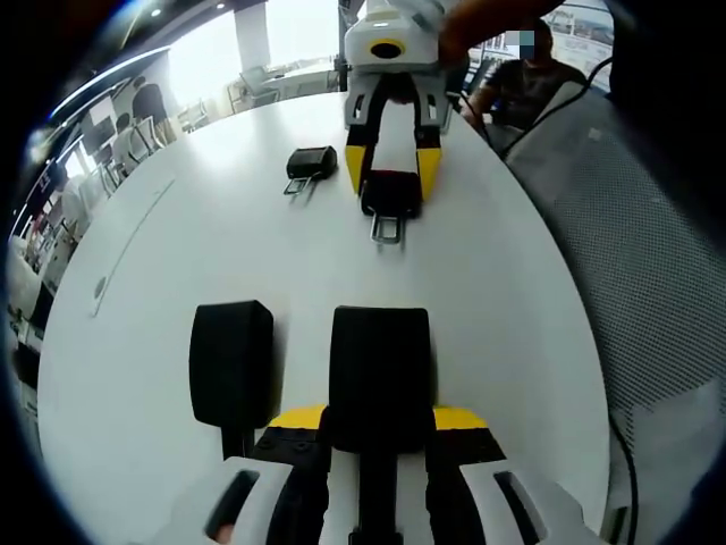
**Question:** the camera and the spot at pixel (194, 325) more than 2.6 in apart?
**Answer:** Yes.

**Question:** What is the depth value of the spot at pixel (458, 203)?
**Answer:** 21.6 cm.

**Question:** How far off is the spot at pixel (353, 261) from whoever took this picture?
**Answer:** 17.9 cm.

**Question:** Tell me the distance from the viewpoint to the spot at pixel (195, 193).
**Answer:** 25.8 cm.

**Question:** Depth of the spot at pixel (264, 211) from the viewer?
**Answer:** 21.7 cm.

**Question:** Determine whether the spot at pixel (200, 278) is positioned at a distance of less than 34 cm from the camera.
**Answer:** Yes.

